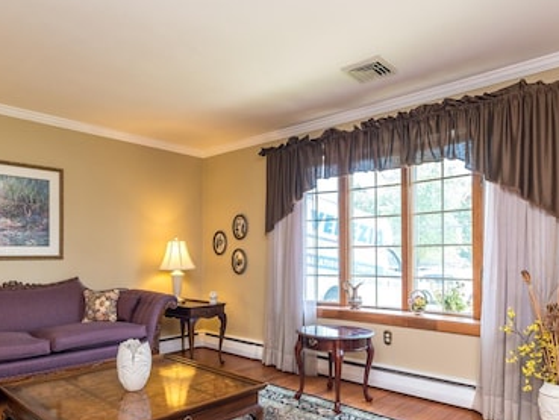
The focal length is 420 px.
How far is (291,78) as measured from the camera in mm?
3480

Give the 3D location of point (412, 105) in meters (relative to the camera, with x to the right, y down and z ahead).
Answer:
(1.17, -0.91, 3.83)

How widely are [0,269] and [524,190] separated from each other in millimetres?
4540

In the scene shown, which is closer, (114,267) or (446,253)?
(446,253)

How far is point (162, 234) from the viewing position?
17.0ft

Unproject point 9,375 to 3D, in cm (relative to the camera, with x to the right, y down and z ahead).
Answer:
(-204, 125, 303)

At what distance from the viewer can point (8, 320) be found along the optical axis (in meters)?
3.62

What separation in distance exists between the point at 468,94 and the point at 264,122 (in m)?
1.99

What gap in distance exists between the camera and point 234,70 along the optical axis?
334 cm

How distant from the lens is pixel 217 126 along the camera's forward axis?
4681 millimetres

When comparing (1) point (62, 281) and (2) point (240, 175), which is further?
(2) point (240, 175)

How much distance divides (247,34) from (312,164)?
1772mm

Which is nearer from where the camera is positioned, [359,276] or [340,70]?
[340,70]

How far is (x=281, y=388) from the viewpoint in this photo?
11.9 feet

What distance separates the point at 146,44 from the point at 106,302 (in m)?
2.50

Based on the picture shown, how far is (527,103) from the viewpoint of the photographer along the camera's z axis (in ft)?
10.3

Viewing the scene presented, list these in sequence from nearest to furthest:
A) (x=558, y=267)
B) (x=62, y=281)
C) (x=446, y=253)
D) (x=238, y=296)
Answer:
(x=558, y=267) → (x=446, y=253) → (x=62, y=281) → (x=238, y=296)

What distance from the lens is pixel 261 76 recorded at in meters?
3.45

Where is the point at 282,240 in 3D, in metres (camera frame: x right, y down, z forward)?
(0.03, 0.34, 4.53)

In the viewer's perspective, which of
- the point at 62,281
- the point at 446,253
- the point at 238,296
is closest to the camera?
the point at 446,253

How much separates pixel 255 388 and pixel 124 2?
231cm

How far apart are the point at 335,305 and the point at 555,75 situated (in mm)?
2649

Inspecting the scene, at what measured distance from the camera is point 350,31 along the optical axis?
9.15ft
